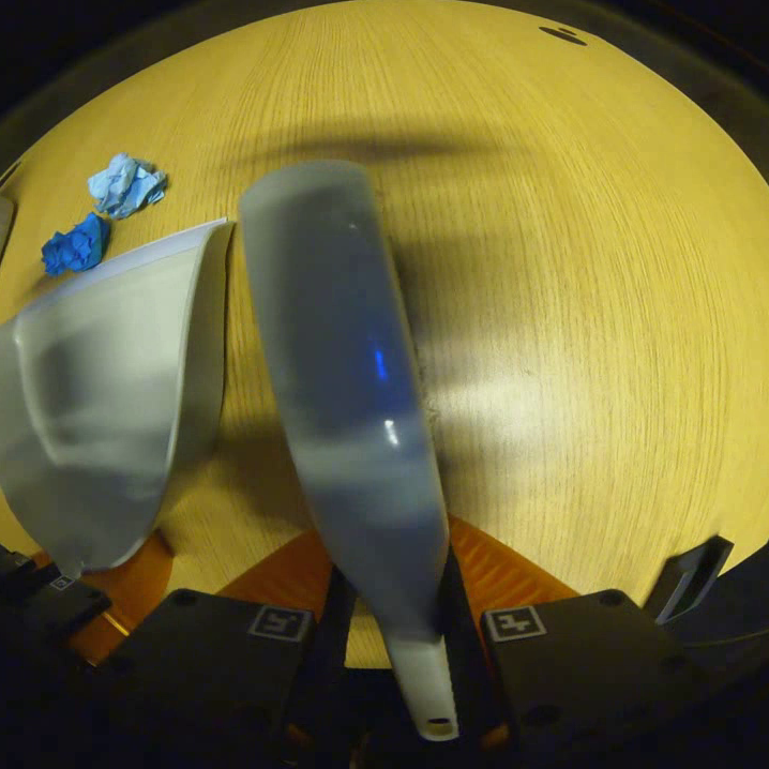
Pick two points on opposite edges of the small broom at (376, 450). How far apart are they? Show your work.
True size: about 3.8 cm
Edge pixels: (297, 470), (430, 438)
Apparent size = sqrt((430 - 297)^2 + (470 - 438)^2) = 137 px
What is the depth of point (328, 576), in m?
0.09
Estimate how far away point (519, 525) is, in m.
0.14
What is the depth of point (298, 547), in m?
0.11
